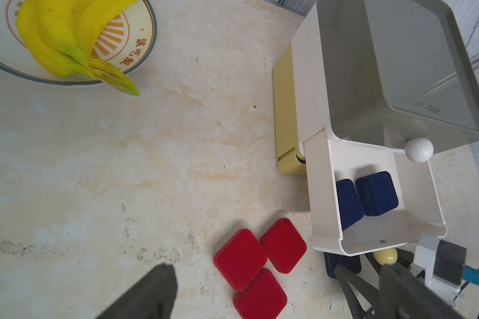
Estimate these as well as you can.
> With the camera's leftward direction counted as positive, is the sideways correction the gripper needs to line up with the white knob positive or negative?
negative
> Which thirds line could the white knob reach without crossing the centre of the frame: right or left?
right
